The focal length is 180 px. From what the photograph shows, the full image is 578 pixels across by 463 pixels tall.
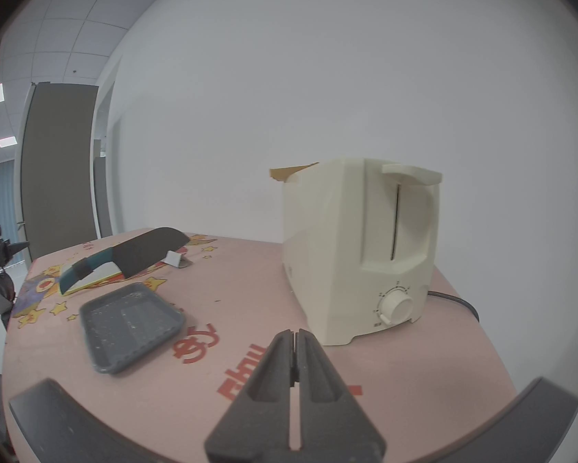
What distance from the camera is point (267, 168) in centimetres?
45.5

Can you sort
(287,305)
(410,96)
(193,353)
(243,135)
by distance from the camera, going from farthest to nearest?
1. (243,135)
2. (410,96)
3. (287,305)
4. (193,353)

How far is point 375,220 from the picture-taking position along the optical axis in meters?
0.12

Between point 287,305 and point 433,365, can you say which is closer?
point 433,365

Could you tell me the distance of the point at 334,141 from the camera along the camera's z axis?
37.2 cm

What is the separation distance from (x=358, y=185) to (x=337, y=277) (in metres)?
0.07

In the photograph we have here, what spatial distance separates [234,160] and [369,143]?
14.38 inches

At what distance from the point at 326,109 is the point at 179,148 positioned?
555 mm

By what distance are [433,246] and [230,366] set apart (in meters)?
0.21

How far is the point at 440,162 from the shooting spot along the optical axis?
0.28 metres

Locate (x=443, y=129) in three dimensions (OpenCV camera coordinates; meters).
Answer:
(0.319, -0.218, 0.264)

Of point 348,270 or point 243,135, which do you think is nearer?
point 348,270

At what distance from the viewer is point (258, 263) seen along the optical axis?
0.34 metres

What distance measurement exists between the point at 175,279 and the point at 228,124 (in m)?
0.46

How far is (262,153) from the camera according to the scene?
1.488ft

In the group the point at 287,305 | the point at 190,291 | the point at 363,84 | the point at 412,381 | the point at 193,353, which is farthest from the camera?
the point at 363,84

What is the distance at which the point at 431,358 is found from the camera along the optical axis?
107 millimetres

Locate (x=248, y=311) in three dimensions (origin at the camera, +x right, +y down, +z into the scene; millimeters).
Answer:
(-48, 94, 197)

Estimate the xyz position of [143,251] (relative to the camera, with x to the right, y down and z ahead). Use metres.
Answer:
(-0.285, 0.036, 0.291)

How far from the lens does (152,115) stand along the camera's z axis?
25.64 inches

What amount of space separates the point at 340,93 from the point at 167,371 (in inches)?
21.35

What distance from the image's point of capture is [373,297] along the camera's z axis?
0.13 metres

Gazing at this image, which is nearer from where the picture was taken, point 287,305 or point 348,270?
point 348,270
